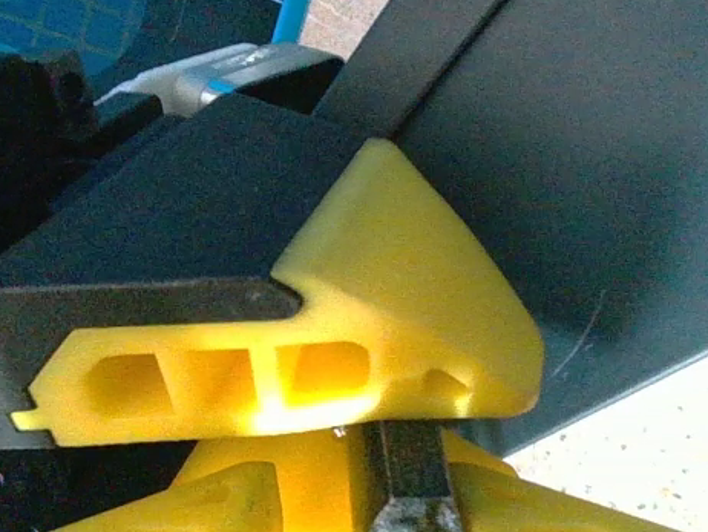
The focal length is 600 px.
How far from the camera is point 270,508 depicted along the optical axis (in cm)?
8.3

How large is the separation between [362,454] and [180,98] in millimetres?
110

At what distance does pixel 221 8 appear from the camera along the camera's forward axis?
600 millimetres

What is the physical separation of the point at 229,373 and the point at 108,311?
0.62 inches

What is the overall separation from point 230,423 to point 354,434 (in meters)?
0.019

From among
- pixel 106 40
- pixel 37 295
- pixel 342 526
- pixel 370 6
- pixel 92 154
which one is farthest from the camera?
pixel 106 40

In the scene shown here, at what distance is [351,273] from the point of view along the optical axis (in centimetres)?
7.4

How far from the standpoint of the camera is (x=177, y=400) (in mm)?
70

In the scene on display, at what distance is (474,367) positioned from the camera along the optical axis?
0.077 m

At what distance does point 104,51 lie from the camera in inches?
22.00

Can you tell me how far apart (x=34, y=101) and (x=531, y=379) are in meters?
0.090

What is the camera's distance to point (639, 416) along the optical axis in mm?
199

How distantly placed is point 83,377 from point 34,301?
0.010 meters

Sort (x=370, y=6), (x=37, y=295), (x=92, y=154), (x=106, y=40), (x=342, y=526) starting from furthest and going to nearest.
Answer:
(x=106, y=40) → (x=370, y=6) → (x=92, y=154) → (x=342, y=526) → (x=37, y=295)

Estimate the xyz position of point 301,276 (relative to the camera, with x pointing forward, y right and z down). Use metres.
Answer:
(0.070, -0.006, 0.001)

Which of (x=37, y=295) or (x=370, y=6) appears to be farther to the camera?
(x=370, y=6)

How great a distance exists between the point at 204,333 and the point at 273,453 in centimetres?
3.4

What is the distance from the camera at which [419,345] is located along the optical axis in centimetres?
7.3

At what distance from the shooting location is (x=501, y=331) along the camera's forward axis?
8.4 centimetres

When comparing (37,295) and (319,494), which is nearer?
(37,295)

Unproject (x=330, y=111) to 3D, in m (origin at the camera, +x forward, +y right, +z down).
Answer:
(0.124, -0.005, -0.032)

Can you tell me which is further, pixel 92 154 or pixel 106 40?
pixel 106 40

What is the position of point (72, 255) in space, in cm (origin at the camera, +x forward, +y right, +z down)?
(7.2, -3.4, -0.1)
